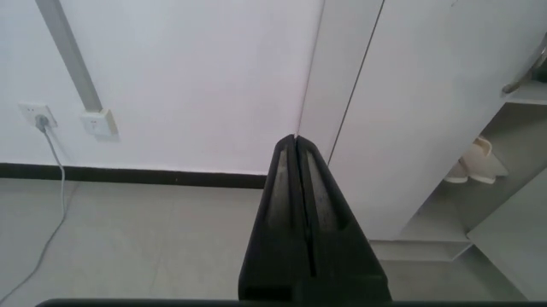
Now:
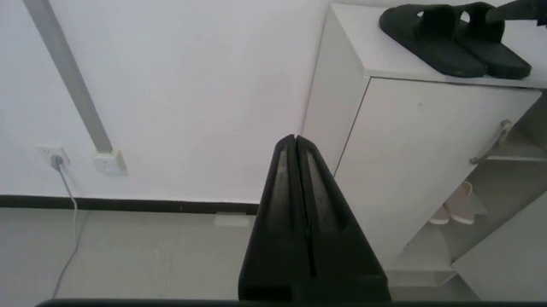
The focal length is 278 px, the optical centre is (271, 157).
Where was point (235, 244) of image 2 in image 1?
[234, 217]
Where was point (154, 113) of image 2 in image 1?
[146, 64]
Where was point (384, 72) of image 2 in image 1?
out of view
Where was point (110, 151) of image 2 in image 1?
[100, 110]
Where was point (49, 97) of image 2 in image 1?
[32, 42]
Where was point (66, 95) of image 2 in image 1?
[50, 40]
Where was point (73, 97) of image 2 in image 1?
[58, 41]
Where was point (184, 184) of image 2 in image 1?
[179, 151]
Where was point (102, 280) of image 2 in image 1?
[90, 252]
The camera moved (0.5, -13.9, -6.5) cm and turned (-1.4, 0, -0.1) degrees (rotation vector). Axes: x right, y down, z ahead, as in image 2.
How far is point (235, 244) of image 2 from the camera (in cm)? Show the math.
Match in image 1: (234, 217)
Lens distortion: small
With the camera's turn undone = (234, 217) rotated by (1.4, 0, 0.1) degrees = (234, 210)
Disparity in y = 210 − 244 = -34 px
Pixels from centre = 210 − 157 = 53 px
Depth = (focal length × move down − pixels from centre × move ahead) ÷ disparity = (278 × (-13.9) − 53 × (-6.5)) ÷ (-34) = (-3864.2 − (-344.5)) ÷ (-34) = -3519.7 ÷ (-34) = 103.5 cm
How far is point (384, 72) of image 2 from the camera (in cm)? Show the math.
Match in image 1: out of view, so can't triangulate
Depth ≈ 39.3 cm
